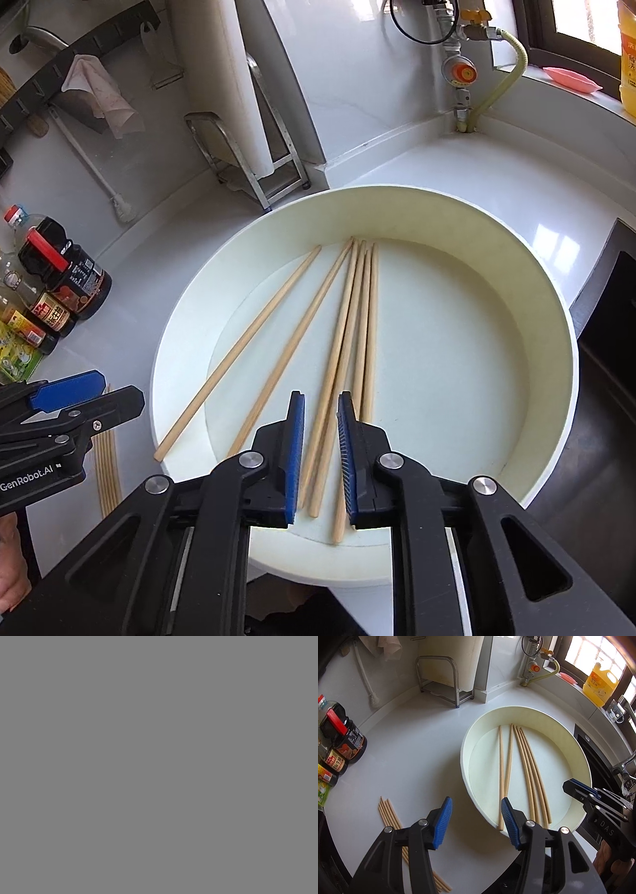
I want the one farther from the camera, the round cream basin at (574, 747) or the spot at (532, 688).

the spot at (532, 688)

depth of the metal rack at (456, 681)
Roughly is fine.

about 258 millimeters

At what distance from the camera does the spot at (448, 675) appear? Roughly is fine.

about 261 millimeters

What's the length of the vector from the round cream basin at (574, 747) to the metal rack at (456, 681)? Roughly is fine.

about 349 millimeters

